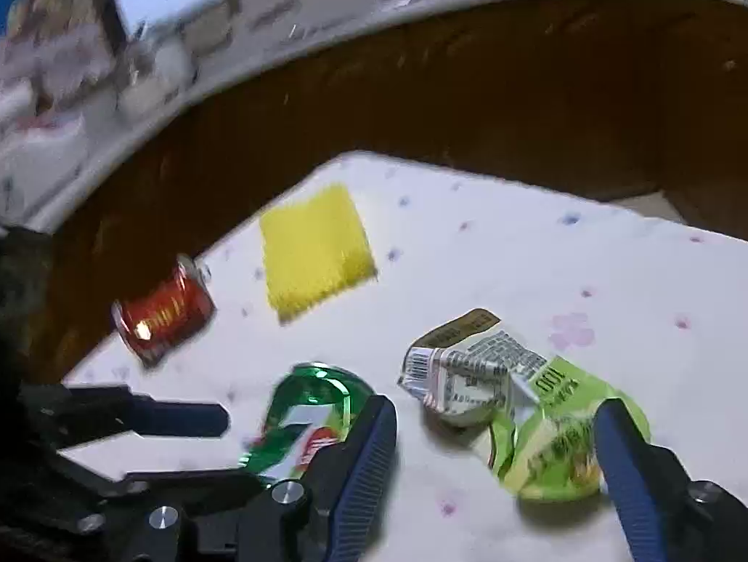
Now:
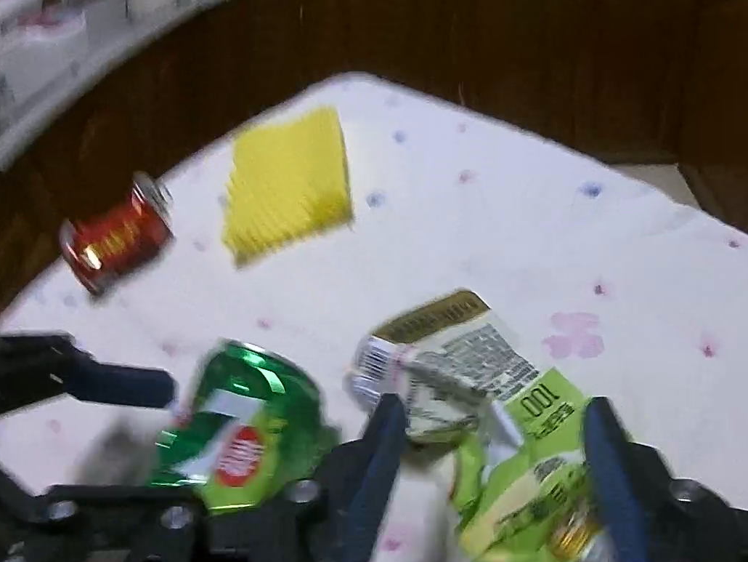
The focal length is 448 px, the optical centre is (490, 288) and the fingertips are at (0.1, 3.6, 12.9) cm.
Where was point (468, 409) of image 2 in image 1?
[495, 389]
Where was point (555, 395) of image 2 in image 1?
[561, 375]
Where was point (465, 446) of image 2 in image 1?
[496, 422]
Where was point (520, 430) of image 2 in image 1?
[537, 395]
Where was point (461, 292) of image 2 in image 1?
[477, 310]
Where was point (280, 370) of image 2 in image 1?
[343, 378]
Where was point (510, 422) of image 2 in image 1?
[528, 388]
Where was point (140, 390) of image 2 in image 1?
[198, 422]
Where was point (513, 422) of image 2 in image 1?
[530, 388]
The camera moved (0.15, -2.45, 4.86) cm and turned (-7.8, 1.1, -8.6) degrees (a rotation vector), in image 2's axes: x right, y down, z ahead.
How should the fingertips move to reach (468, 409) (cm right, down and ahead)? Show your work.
In image 1: (495, 389)
Lens distortion: small
Corrected for the turn = (495, 389) rotated by (7.8, -1.1, 8.6) degrees = (476, 326)
Disparity in y = 326 - 409 = -83 px
Pixels from centre = 326 - 288 = 38 px
Depth = (focal length × move down - pixels from centre × move ahead) / disparity = (448 × (-2.45) - 38 × 4.86) / (-83) = (-1097.6 - 184.68) / (-83) = -1282.28 / (-83) = 15.4 cm
Right of the camera = (x - centre x) × depth / focal length = (468 - 490) × 15.4 / 448 = -0.8 cm
Down from the camera = (y - centre y) × depth / focal length = (409 - 288) × 15.4 / 448 = 4.2 cm
From the fingertips = (right, down, depth) - fingertips = (-0.8, 4.2, 15.4) - (0.1, 3.6, 12.9) = (-0.9, 0.6, 2.5) cm
If I closed now, would that point be between the fingertips? no
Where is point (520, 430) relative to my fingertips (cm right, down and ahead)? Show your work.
In image 1: (537, 395)
Lens distortion: small
Corrected for the turn = (537, 395) rotated by (7.8, -1.1, 8.6) degrees = (516, 337)
Disparity in y = 337 - 430 = -93 px
Pixels from centre = 337 - 288 = 49 px
Depth = (focal length × move down - pixels from centre × move ahead) / disparity = (448 × (-2.45) - 49 × 4.86) / (-93) = (-1097.6 - 238.14) / (-93) = -1335.74 / (-93) = 14.4 cm
Right of the camera = (x - centre x) × depth / focal length = (520 - 490) × 14.4 / 448 = 1.0 cm
Down from the camera = (y - centre y) × depth / focal length = (430 - 288) × 14.4 / 448 = 4.6 cm
From the fingertips = (right, down, depth) - fingertips = (1.0, 4.6, 14.4) - (0.1, 3.6, 12.9) = (0.9, 1.0, 1.5) cm
If I closed now, would that point be between the fingertips? maybe
